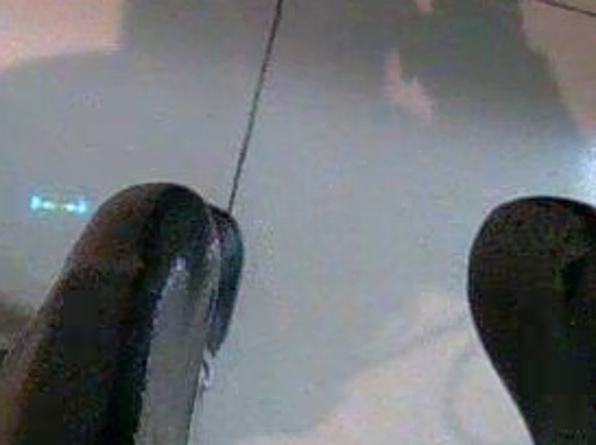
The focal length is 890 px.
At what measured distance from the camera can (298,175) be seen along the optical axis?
2.101ft

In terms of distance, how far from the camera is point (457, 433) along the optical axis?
675 millimetres

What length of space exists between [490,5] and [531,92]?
0.234 feet

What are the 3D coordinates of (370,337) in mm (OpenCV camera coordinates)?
(53, 84, 658)

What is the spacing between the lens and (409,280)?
25.81 inches

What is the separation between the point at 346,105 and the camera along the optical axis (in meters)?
0.639

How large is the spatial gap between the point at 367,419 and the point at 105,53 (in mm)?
331

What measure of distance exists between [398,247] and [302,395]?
13.1 centimetres

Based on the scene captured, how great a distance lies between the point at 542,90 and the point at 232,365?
30.6 cm

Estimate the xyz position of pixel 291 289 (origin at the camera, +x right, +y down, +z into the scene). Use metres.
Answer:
(-0.005, 0.049, 0.649)

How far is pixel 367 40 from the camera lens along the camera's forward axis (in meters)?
0.635

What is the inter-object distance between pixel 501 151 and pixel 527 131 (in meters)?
0.025

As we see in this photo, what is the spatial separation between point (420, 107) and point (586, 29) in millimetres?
138

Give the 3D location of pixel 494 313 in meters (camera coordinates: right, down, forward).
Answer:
(0.022, 0.010, 0.102)

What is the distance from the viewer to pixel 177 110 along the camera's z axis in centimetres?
62.7

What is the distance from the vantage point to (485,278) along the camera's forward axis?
10.6 centimetres

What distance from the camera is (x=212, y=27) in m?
0.624

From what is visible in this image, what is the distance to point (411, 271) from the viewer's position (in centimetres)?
65.5
